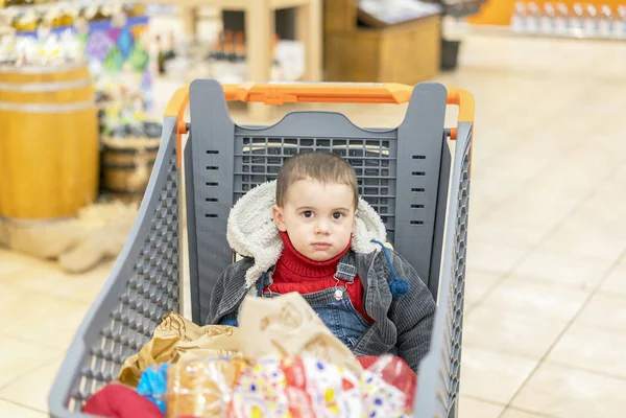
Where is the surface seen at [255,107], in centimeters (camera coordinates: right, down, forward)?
(-40, -70, 597)

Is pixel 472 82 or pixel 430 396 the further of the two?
pixel 472 82

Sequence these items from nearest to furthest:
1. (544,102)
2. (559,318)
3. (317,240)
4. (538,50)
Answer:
(317,240), (559,318), (544,102), (538,50)

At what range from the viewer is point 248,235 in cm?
195

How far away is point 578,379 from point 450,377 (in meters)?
1.09

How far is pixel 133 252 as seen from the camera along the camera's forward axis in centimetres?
166

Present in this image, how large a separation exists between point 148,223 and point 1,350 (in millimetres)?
1347

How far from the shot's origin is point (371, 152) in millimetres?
1976

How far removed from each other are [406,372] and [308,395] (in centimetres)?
22

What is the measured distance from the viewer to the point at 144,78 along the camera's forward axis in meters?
4.87

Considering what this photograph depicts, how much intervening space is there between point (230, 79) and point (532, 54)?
14.8ft

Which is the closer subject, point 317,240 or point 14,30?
point 317,240

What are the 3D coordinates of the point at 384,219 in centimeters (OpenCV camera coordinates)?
(16, 3, 199)

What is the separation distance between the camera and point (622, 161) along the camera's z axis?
16.9ft

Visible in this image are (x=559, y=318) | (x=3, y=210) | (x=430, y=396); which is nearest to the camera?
(x=430, y=396)

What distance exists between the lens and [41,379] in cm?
263

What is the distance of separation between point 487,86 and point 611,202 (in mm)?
3253

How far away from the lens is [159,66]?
20.6 feet

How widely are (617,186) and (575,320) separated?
1859 millimetres

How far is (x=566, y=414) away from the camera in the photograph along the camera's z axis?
2.42 meters

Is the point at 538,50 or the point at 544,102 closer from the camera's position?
the point at 544,102

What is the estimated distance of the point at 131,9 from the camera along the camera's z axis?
16.1 ft

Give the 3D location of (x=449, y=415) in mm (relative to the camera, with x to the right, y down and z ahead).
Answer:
(283, 429, 1810)
